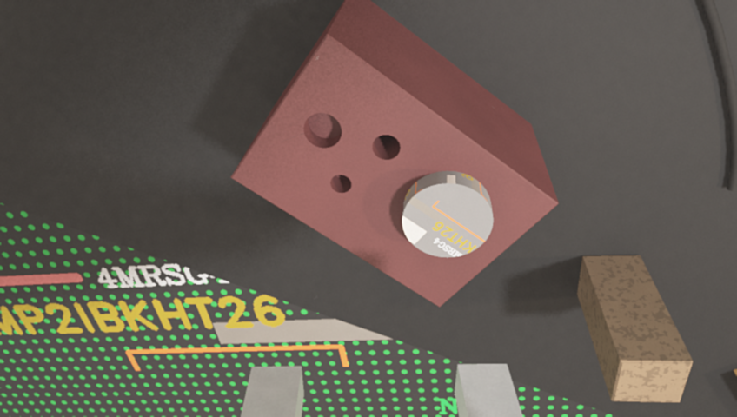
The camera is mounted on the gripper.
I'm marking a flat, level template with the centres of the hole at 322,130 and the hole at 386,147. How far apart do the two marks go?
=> 2.1 cm
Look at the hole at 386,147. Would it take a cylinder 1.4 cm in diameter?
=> nope
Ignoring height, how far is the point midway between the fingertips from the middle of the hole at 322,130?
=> 4.6 cm
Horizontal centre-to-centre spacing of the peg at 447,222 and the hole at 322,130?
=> 4.9 cm
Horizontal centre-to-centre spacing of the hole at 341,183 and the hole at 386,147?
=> 2.1 cm
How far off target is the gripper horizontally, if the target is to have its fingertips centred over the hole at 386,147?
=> 3.5 cm
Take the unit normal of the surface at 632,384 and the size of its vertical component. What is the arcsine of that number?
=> 90°
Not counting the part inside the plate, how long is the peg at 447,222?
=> 0.8 cm
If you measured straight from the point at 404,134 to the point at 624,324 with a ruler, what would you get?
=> 13.0 cm
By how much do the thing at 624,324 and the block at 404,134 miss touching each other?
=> 6.7 cm
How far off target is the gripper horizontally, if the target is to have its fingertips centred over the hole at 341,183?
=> 2.7 cm
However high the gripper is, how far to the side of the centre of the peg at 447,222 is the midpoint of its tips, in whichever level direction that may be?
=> 2.2 cm
